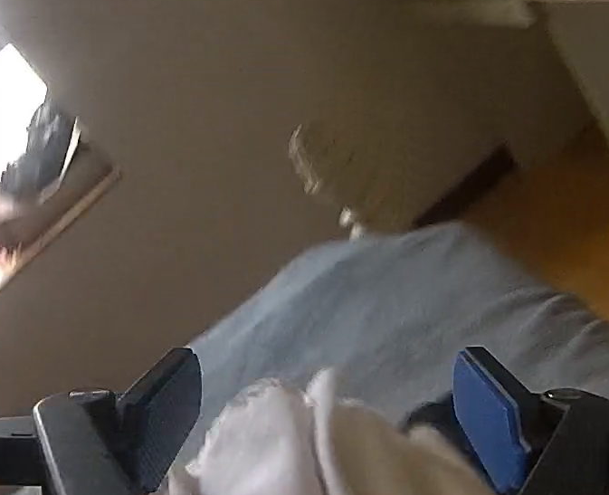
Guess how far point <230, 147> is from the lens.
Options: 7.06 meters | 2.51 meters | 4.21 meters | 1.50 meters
1.50 meters
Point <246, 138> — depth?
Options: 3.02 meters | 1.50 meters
1.50 meters
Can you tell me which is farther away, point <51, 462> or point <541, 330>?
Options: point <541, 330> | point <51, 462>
point <541, 330>
